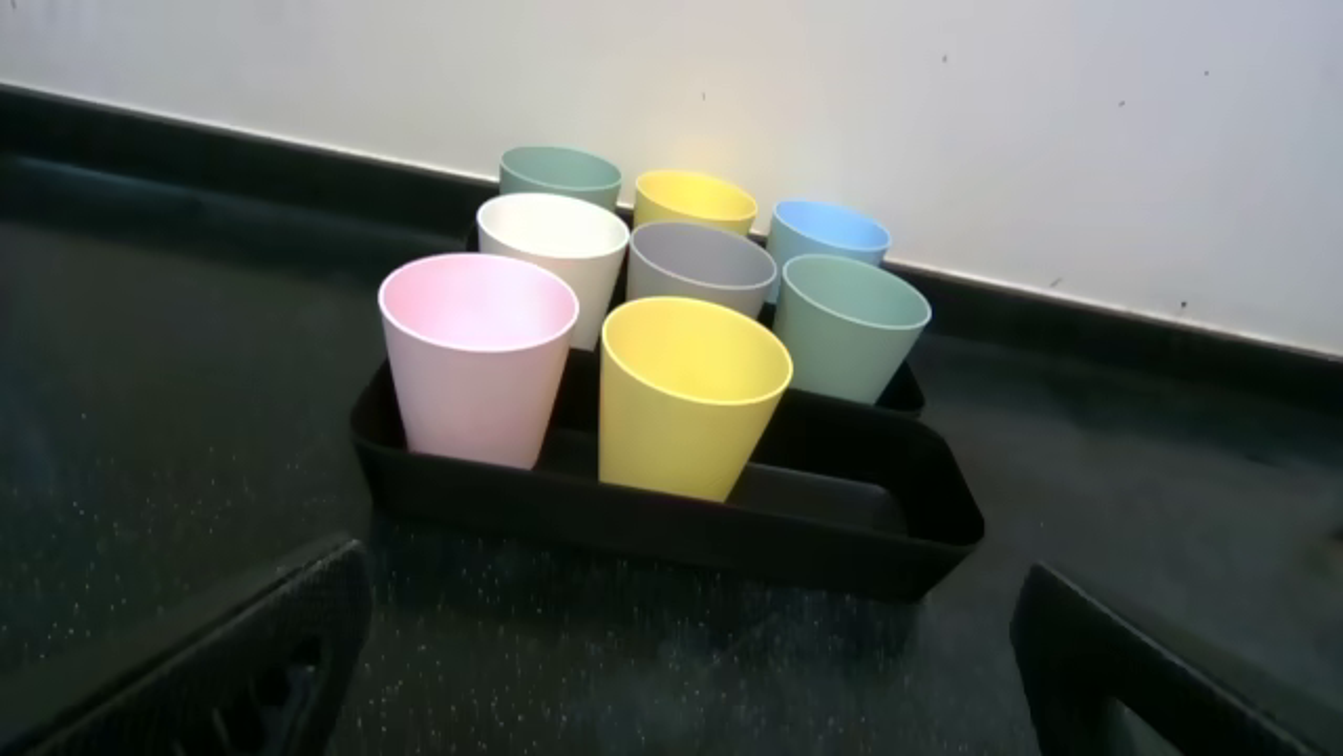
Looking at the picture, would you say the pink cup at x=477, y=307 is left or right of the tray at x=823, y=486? Left.
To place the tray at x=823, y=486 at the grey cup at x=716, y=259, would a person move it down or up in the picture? Up.
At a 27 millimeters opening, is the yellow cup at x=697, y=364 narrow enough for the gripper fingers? No.
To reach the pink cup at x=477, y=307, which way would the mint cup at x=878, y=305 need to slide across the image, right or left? Left.
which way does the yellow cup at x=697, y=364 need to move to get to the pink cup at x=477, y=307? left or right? Left.
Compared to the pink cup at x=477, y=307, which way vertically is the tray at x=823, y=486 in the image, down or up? Down.
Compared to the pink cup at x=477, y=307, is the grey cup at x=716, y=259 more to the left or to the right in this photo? Right.
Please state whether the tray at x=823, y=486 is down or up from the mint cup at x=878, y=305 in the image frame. Down.
